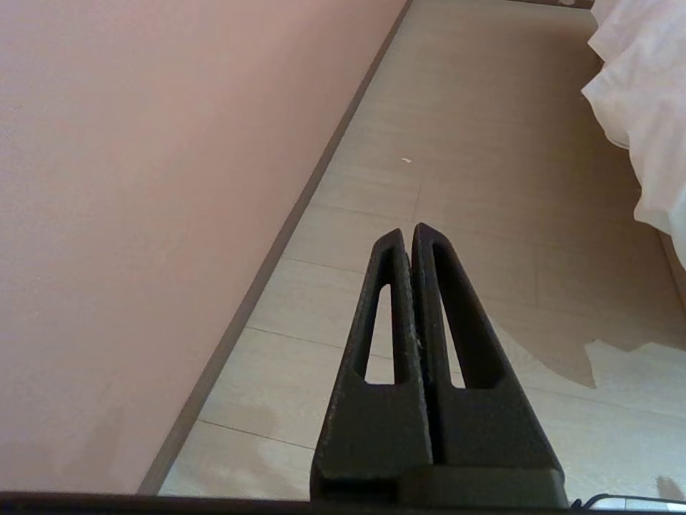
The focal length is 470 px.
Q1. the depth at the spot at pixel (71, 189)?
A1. About 42.9 cm

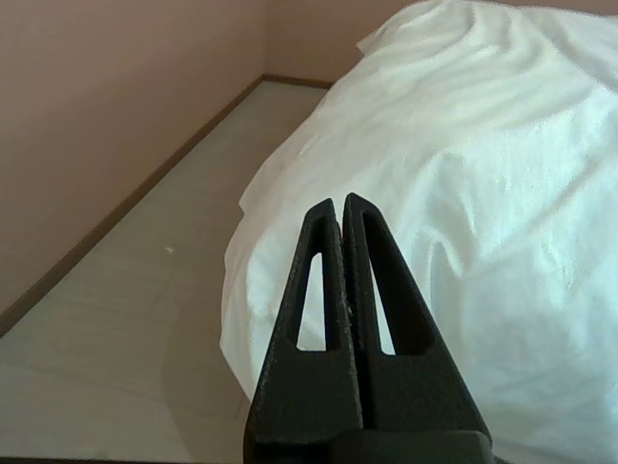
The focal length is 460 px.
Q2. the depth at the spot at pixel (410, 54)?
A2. About 86.4 cm

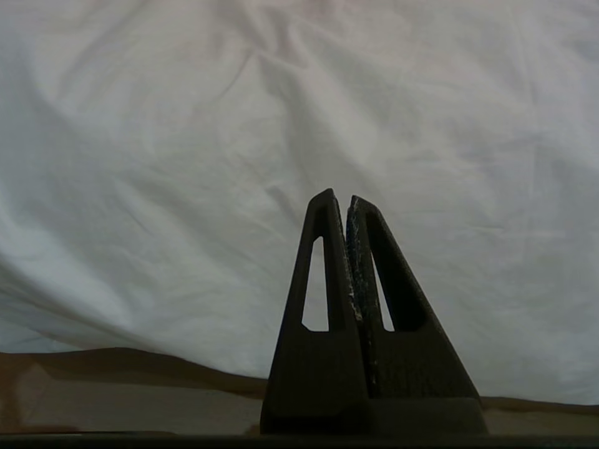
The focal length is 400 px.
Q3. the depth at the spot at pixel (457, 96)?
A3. About 29.9 cm

